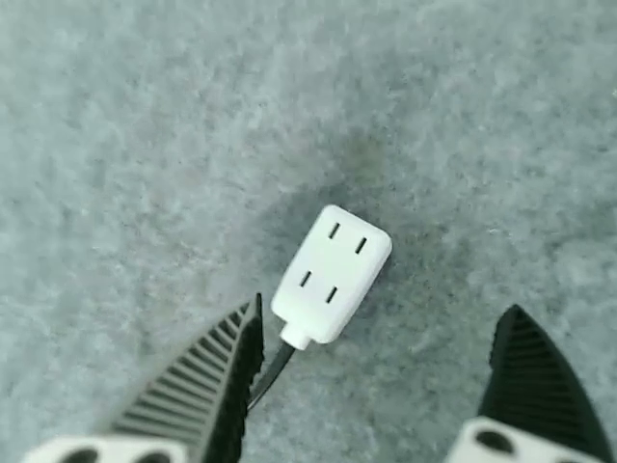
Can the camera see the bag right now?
No.

